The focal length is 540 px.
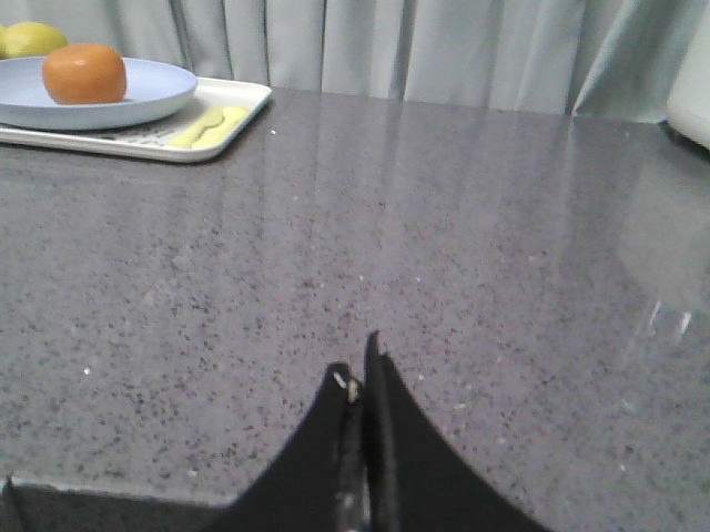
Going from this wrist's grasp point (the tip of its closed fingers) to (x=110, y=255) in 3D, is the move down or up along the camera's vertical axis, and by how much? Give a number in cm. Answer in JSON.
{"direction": "up", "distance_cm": 3.1}

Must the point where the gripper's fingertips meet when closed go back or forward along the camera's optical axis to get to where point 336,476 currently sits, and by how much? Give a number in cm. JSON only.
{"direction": "back", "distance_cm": 4.4}

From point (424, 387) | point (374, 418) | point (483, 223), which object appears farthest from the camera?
point (483, 223)

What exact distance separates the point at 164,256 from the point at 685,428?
282 millimetres

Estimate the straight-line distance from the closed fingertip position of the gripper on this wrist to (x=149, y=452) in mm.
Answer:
126

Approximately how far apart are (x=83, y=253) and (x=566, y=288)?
0.291 m

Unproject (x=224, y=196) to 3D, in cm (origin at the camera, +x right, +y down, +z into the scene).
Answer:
(-9.5, -4.3, 41.1)

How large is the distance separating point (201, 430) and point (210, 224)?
181mm

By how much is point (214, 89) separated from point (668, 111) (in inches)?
21.23

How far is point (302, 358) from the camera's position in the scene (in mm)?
259

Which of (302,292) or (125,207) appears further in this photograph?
(125,207)

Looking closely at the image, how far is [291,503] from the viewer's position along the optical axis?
2.62 inches

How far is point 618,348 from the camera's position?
0.943 feet

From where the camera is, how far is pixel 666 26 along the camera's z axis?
0.689 m

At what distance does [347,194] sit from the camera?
437 millimetres

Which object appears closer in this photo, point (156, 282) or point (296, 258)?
point (156, 282)

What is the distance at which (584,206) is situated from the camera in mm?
455

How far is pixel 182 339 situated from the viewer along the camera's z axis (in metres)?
0.264

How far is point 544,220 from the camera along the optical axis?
1.395 ft

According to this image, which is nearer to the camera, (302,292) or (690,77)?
(302,292)

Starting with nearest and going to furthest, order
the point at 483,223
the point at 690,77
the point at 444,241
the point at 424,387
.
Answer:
the point at 424,387, the point at 444,241, the point at 483,223, the point at 690,77

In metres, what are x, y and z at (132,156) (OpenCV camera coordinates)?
(-0.185, -0.081, 0.464)

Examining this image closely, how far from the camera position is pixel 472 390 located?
0.250 meters

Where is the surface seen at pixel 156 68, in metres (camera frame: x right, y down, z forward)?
(-0.227, -0.216, 0.643)

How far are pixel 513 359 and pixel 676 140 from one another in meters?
0.536

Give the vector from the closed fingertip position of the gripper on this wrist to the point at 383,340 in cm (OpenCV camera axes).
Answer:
(1.3, 1.2, 15.9)

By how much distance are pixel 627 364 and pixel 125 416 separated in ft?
0.773
